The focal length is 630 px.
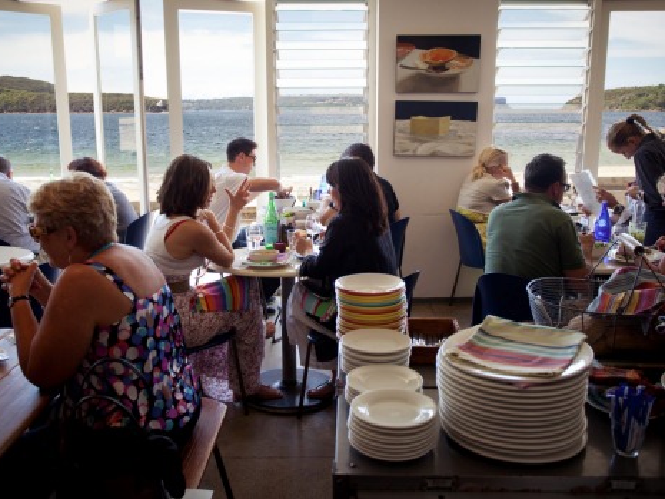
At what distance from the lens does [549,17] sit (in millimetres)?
5299

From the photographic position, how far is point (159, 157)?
18.4 feet

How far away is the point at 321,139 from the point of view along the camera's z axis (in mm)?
5644

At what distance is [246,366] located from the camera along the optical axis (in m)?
3.48

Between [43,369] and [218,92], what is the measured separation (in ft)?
13.8

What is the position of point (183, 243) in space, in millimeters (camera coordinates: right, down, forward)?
(-715, -27, 3038)

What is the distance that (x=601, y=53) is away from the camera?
532cm

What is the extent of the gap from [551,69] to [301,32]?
2.14 meters

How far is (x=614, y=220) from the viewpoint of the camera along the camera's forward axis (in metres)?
4.48

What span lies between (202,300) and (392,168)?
2631 millimetres

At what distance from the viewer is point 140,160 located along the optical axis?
556 cm

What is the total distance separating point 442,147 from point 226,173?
1.84 m

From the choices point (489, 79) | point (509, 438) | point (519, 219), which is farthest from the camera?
point (489, 79)

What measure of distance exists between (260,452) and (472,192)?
9.73 feet

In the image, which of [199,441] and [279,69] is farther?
[279,69]

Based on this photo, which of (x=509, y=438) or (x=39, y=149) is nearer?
(x=509, y=438)

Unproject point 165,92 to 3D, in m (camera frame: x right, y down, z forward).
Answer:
(-1.43, -1.35, 5.41)

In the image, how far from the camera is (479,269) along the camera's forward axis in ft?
17.6

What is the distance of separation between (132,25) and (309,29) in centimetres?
148

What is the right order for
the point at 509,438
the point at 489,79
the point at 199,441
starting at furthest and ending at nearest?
the point at 489,79 > the point at 199,441 > the point at 509,438

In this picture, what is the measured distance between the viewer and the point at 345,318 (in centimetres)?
211

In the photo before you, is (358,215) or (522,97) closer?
(358,215)

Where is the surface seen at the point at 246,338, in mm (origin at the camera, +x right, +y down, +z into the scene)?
(-463, 478, 3410)
